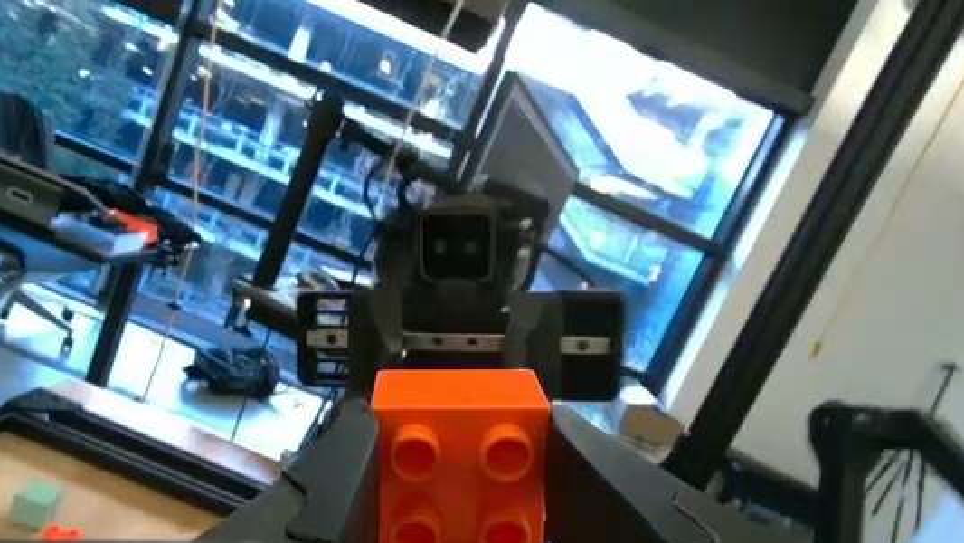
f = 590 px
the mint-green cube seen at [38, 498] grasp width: 4.0 cm
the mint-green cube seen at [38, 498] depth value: 54.8 cm
